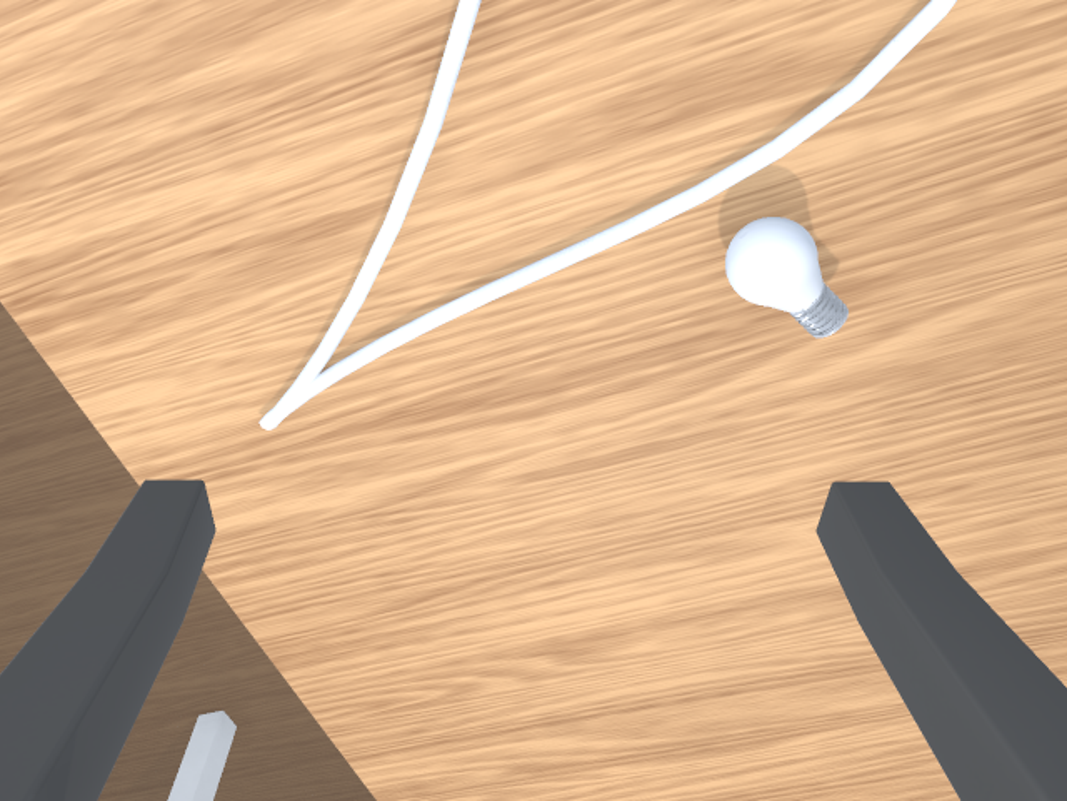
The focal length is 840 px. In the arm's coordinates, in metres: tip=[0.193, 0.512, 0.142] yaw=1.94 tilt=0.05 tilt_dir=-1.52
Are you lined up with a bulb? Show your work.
Bulb: at (784, 274)
Going straight down, the gripper lands at: (522, 181)
Offset right in the image ~ 0.077 m
Offset up in the image ~ -0.016 m
Image right, in the arm's axes = (cos(yaw), sin(yaw)) = (cos(1.94), sin(1.94)) = (-0.361, 0.933)
Image up, in the arm's axes = (-sin(yaw), cos(yaw)) = (-0.933, -0.361)
Move = offset right * image right + offset up * image up = 0.077 * (-0.361, 0.933) + (-0.016) * (-0.933, -0.361) = (-0.013, 0.078) m
Goal = tip + move = (0.193, 0.512) + (-0.013, 0.078) = (0.180, 0.590) m
Distance to move = sqrt((-0.013)**2 + 0.078**2) = 0.079 m
Lined up (within 0.02 m)? 0.079 >= 0.02, so no
